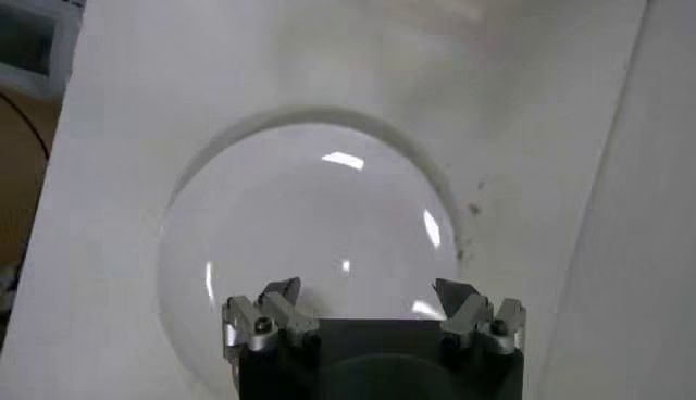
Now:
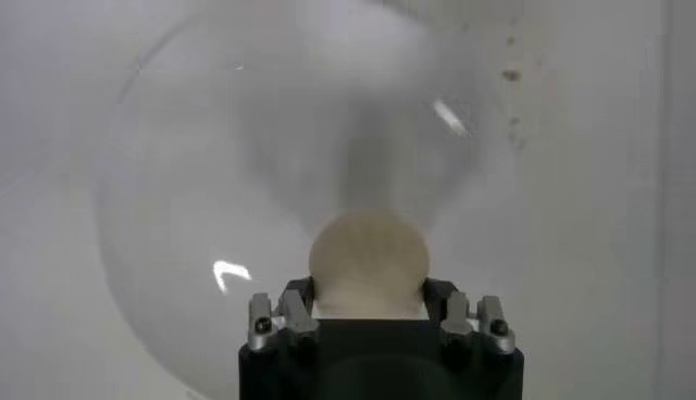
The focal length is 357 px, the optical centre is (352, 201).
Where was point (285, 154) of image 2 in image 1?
[304, 228]
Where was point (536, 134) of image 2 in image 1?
[481, 253]
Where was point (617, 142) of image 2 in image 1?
[536, 272]
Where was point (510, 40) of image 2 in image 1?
[481, 185]
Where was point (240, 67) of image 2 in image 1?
[290, 164]
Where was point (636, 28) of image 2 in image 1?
[570, 197]
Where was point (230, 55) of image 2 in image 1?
[285, 155]
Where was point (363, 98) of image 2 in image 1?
[368, 202]
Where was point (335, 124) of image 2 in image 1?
[344, 215]
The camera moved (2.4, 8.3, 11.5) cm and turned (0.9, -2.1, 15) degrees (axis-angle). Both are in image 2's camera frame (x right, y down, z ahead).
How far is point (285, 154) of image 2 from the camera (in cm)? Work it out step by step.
Same point in image 1: (304, 228)
Lens distortion: small
Corrected for the turn = (304, 228) rotated by (-0.9, 2.1, -15) degrees = (326, 243)
Disparity in y = 243 - 154 = 89 px
Pixels from centre = 243 - 201 = 42 px
Depth = (focal length * move down - pixels from centre * move ahead) / disparity = (357 * 8.3 - 42 * 11.5) / 89 = (2963.1 - 483) / 89 = 2480.1 / 89 = 27.9 cm
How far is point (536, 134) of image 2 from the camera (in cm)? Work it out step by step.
Same point in image 1: (481, 253)
Lens distortion: small
Corrected for the turn = (481, 253) rotated by (-0.9, 2.1, -15) degrees = (506, 222)
Disparity in y = 222 - 134 = 88 px
Pixels from centre = 222 - 201 = 21 px
Depth = (focal length * move down - pixels from centre * move ahead) / disparity = (357 * 8.3 - 21 * 11.5) / 88 = (2963.1 - 241.5) / 88 = 2721.6 / 88 = 30.9 cm
